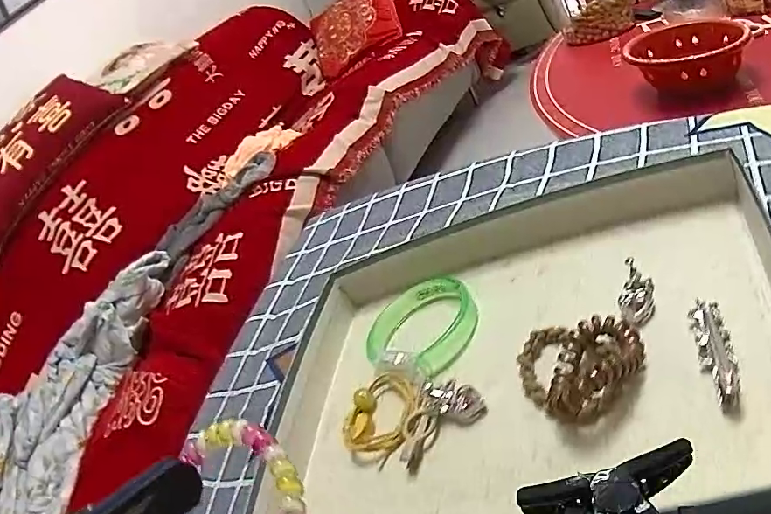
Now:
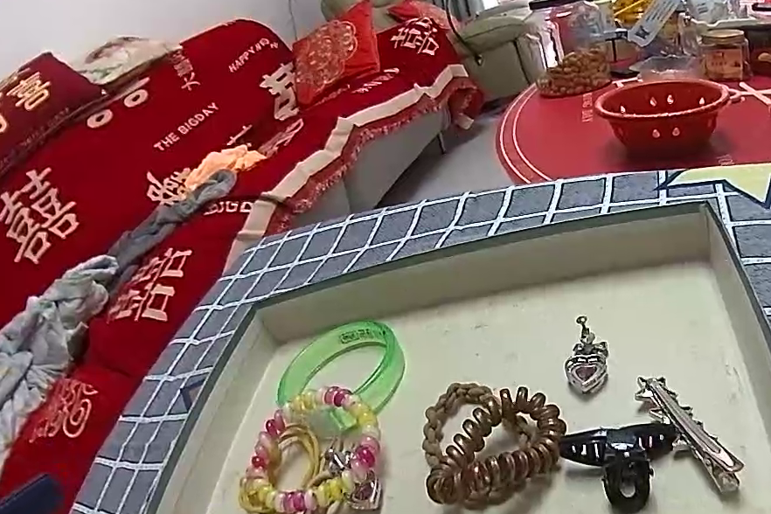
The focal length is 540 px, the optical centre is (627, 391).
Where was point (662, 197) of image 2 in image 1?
[693, 142]
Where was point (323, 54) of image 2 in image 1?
[343, 27]
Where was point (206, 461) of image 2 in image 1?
[305, 417]
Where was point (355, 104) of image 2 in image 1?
[383, 71]
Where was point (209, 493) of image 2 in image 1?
[310, 443]
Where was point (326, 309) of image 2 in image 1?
[399, 272]
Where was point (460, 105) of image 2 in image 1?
[487, 57]
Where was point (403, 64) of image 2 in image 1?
[425, 26]
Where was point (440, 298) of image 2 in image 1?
[503, 251]
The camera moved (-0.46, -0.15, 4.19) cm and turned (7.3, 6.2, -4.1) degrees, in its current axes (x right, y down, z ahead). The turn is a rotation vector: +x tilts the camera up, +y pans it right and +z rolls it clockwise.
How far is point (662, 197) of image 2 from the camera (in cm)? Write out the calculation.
In image 1: (693, 142)
Lens distortion: too large to triangulate
Estimated depth ~ 35.0 cm
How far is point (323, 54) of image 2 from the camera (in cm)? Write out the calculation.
In image 1: (343, 27)
Lens distortion: too large to triangulate
Estimated depth ~ 151.8 cm
